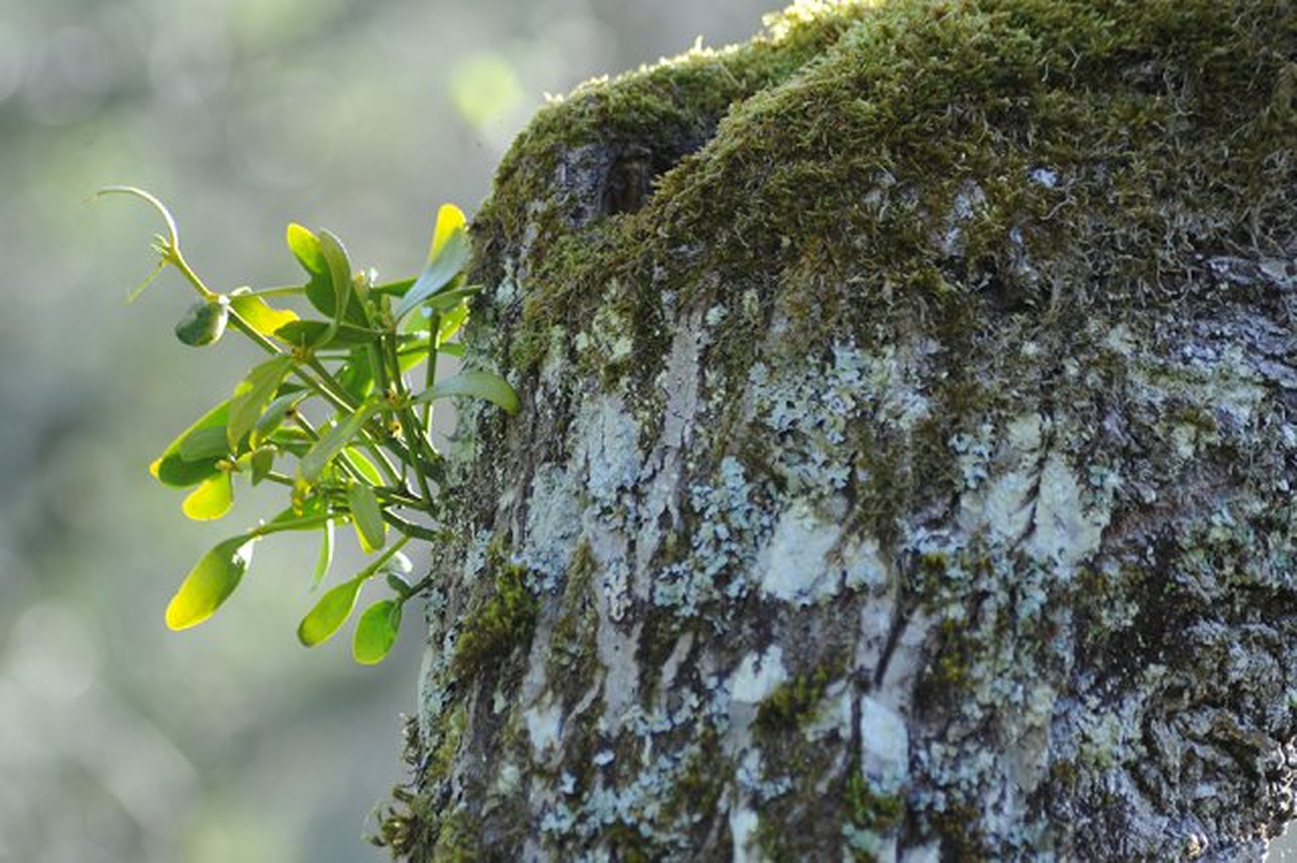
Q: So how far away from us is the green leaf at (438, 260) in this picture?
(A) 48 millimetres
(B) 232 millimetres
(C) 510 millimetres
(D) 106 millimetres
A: (C) 510 millimetres
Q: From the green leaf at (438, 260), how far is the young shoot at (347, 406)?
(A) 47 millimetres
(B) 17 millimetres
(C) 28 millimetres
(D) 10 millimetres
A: (A) 47 millimetres
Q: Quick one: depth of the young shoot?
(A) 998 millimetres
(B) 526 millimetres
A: (B) 526 millimetres
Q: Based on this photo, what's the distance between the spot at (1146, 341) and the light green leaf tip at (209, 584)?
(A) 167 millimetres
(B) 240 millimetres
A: (B) 240 millimetres
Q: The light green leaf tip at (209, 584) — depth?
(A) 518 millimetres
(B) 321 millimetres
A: (A) 518 millimetres
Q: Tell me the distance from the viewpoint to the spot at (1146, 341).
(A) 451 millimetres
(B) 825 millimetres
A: (A) 451 millimetres
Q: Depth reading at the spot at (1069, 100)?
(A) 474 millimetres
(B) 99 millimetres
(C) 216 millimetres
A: (A) 474 millimetres
